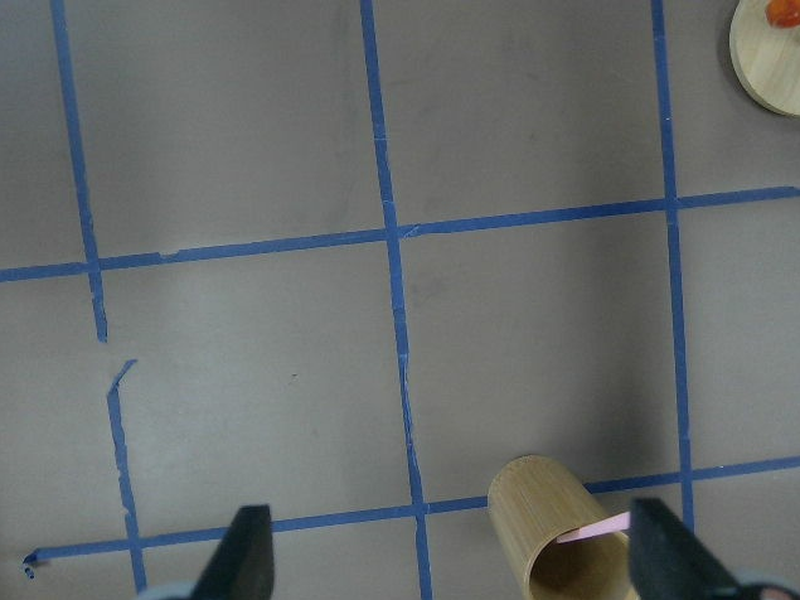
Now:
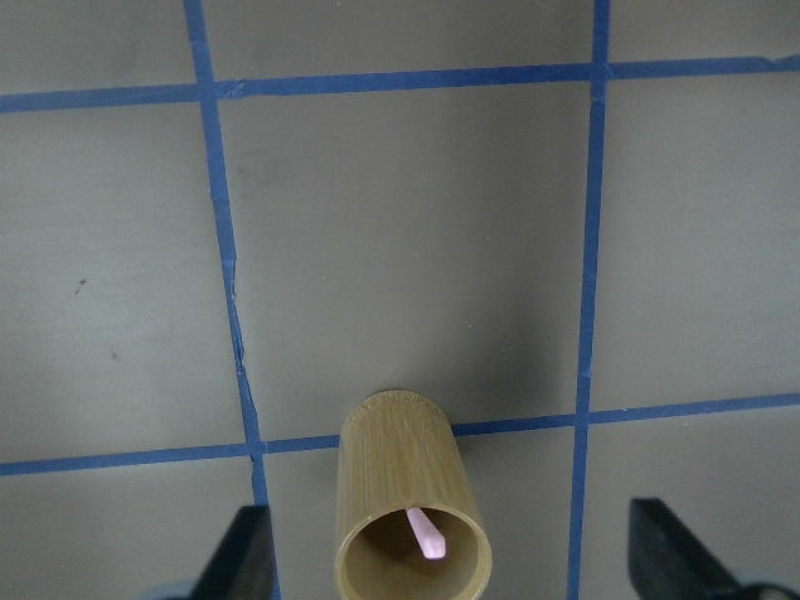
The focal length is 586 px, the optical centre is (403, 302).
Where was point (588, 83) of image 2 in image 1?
[664, 213]
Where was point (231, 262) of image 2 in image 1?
[405, 356]
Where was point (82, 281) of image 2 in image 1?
[294, 375]
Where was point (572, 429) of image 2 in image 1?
[679, 485]
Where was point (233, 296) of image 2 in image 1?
[406, 382]
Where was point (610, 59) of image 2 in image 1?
[678, 195]
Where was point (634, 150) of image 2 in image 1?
[704, 258]
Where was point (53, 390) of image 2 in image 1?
[264, 463]
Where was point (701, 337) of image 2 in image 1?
[776, 402]
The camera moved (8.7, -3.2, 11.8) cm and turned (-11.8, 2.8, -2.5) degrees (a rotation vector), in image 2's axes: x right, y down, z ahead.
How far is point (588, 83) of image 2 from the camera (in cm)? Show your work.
Same point in image 1: (664, 213)
Lens distortion: small
With the camera's turn undone = (664, 213) rotated by (11.8, -2.8, 2.5) degrees = (649, 99)
Shift in x = 649 - 588 = 61 px
Pixels from centre = 649 - 403 = 246 px
Depth = (focal length * move right - pixels from centre * move ahead) / shift = (586 * 8.7 - 246 * 11.8) / 61 = (5098.2 - 2902.8) / 61 = 2195.4 / 61 = 36.0 cm
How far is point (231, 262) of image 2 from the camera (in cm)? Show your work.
Same point in image 1: (405, 356)
Lens distortion: small
With the camera's turn undone = (405, 356) rotated by (11.8, -2.8, 2.5) degrees = (377, 234)
Shift in x = 377 - 231 = 146 px
Pixels from centre = 377 - 403 = -26 px
Depth = (focal length * move right - pixels from centre * move ahead) / shift = (586 * 8.7 - (-26) * 11.8) / 146 = (5098.2 - (-306.8)) / 146 = 5405 / 146 = 37.0 cm
